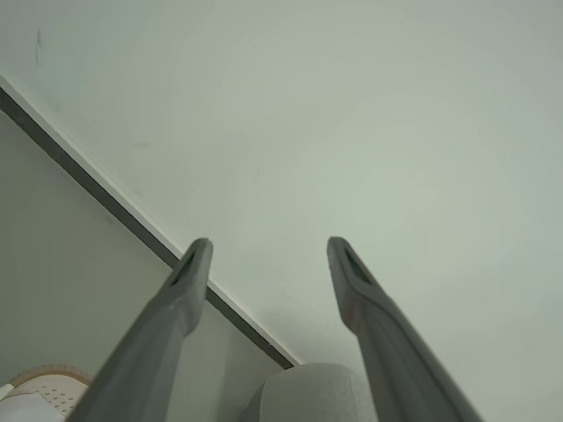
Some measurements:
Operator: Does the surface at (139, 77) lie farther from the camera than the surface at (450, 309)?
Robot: No.
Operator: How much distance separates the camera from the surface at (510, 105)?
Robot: Close to 59.7 cm.
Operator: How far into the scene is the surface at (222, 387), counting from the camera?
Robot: It's roughly 72.8 cm from the lens.
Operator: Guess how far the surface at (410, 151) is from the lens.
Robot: 64.5 cm from the camera.
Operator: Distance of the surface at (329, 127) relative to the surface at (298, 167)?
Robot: Around 10.9 cm.
